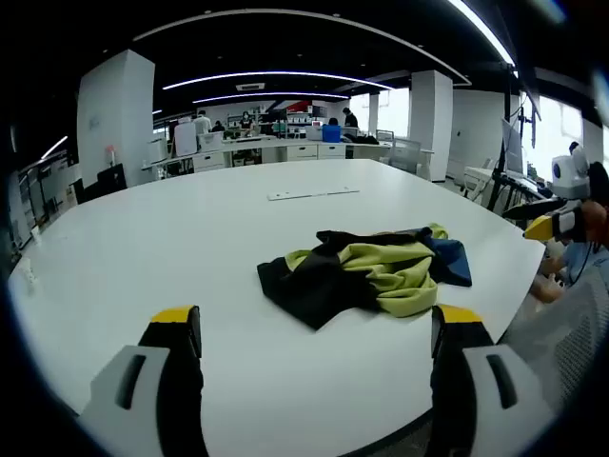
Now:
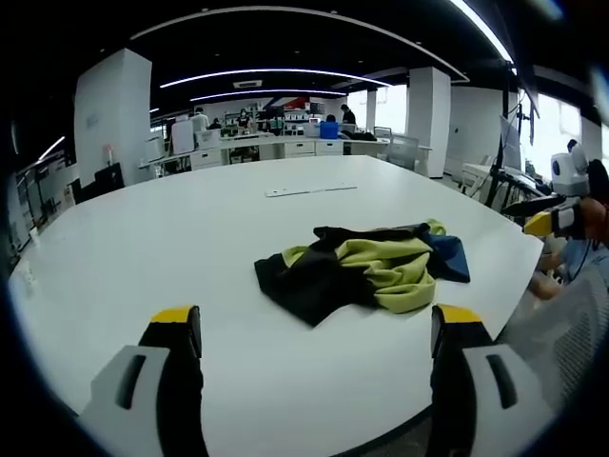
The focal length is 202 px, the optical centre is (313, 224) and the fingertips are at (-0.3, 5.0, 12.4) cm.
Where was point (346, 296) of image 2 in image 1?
[349, 300]
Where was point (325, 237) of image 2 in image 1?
[328, 241]
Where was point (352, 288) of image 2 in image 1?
[354, 292]
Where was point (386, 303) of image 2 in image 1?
[388, 307]
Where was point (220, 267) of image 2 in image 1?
[222, 269]
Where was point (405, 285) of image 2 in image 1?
[407, 289]
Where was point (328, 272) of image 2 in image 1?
[331, 276]
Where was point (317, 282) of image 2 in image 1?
[320, 286]
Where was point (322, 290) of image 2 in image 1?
[324, 294]
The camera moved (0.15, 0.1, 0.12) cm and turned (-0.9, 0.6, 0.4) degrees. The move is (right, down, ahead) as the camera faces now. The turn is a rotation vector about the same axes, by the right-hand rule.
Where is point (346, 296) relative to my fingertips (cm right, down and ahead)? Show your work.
Same point in image 1: (349, 300)
Lens distortion: small
Corrected for the turn = (349, 300) rotated by (0.9, -0.6, -0.4) degrees = (347, 296)
Shift in x = 347 - 346 = 1 px, too small to triangulate
Estimated depth ≈ 23.8 cm
Right of the camera ≈ 4.2 cm
Down from the camera ≈ 9.0 cm
From the fingertips = (right, down, depth) - fingertips = (4.2, 9.0, 23.8) - (-0.3, 5.0, 12.4) = (4.5, 4.0, 11.4) cm
Would the fingertips close on that exact spot? no
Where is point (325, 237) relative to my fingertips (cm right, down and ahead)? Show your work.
Same point in image 1: (328, 241)
Lens distortion: small
Corrected for the turn = (328, 241) rotated by (0.9, -0.6, -0.4) degrees = (326, 238)
Shift in x = 326 - 325 = 1 px, too small to triangulate
Estimated depth ≈ 27.8 cm
Right of the camera = (x - centre x) * depth / focal length = (325 - 313) * 27.8 / 202 = 1.7 cm
Down from the camera = (y - centre y) * depth / focal length = (237 - 224) * 27.8 / 202 = 1.8 cm
From the fingertips = (right, down, depth) - fingertips = (1.7, 1.8, 27.8) - (-0.3, 5.0, 12.4) = (2.0, -3.2, 15.4) cm
Would the fingertips close on that exact spot? no
